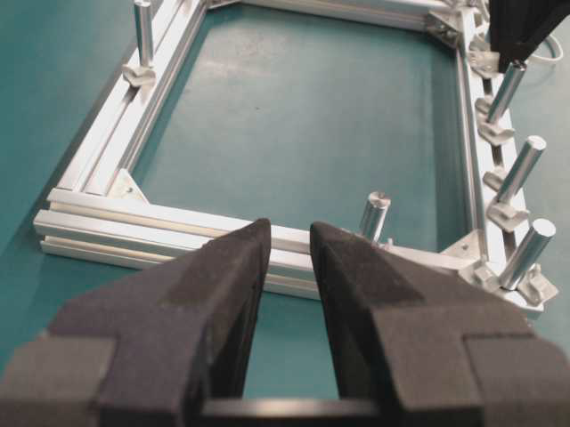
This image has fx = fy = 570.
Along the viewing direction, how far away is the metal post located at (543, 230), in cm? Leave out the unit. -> 30.2
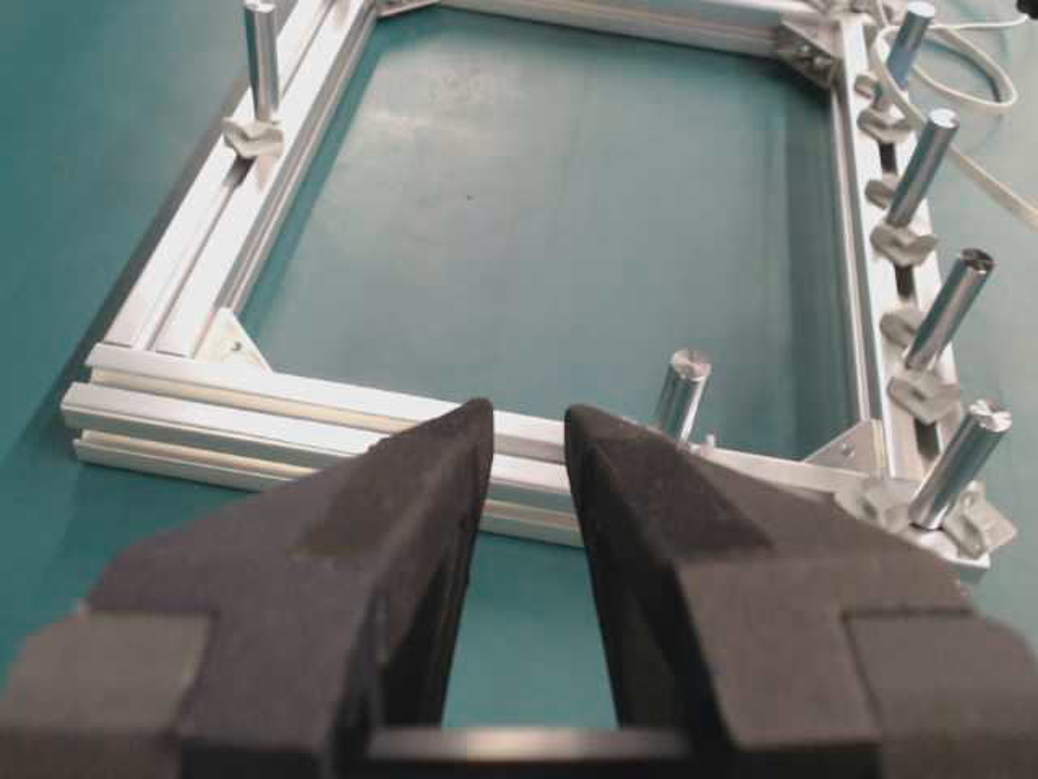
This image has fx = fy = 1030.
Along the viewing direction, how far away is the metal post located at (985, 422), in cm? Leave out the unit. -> 30.2
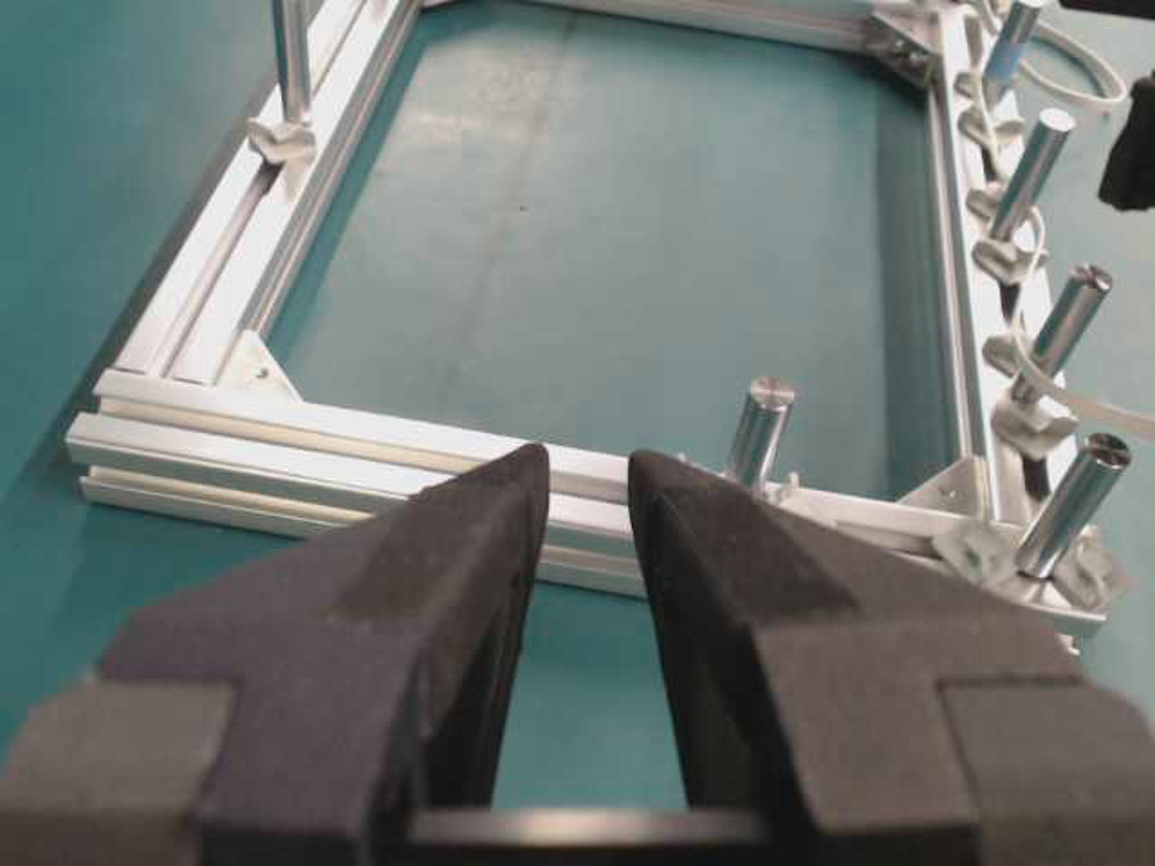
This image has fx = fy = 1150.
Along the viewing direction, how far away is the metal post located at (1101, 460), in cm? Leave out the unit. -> 30.0
